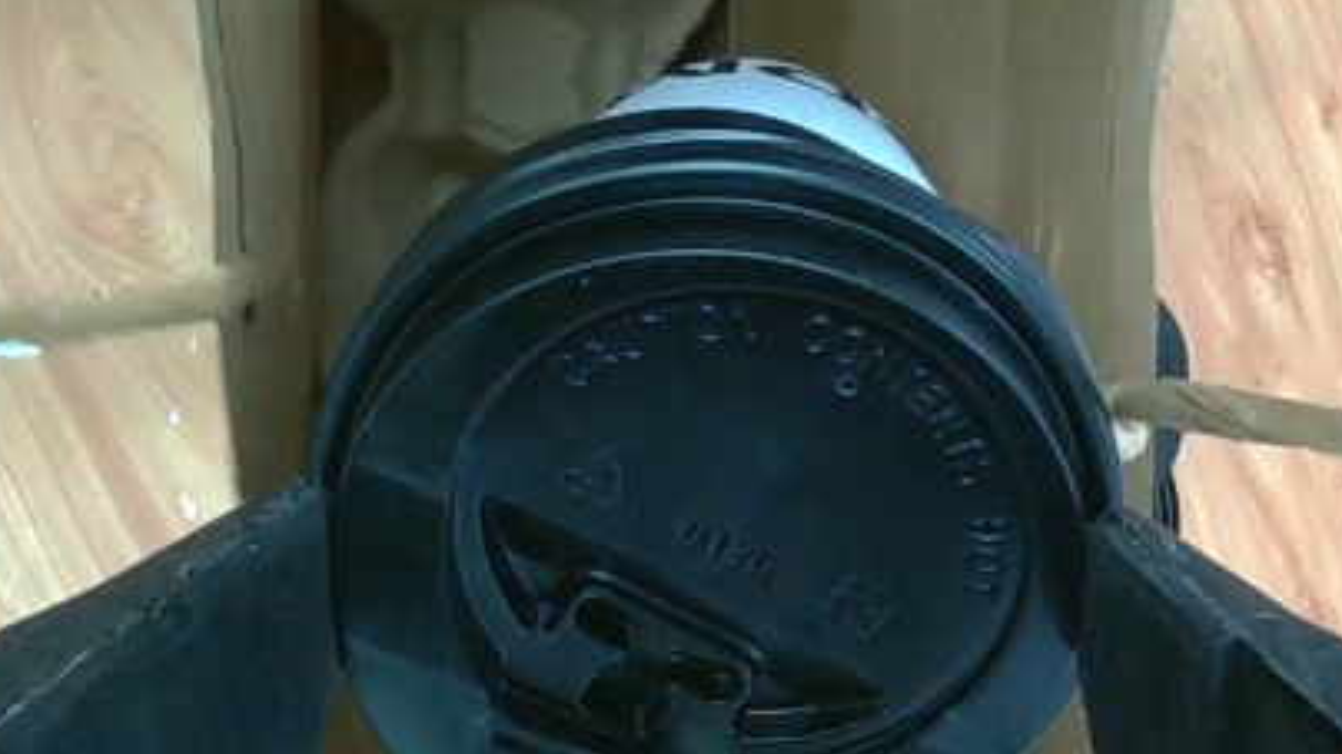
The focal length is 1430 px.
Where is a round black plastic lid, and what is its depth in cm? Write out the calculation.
Location: (722, 473)
Edges: (349, 341), (1068, 701)
Size in the image = √((1068 - 349)² + (701 - 341)²) = 804 px
True size ≈ 8.0 cm
Distance from the camera = focal length × true size / size in the image = 1430 × 8.0 / 804 = 14.2 cm
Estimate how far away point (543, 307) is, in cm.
13.3
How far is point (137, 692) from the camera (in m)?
0.100
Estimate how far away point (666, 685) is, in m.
0.145
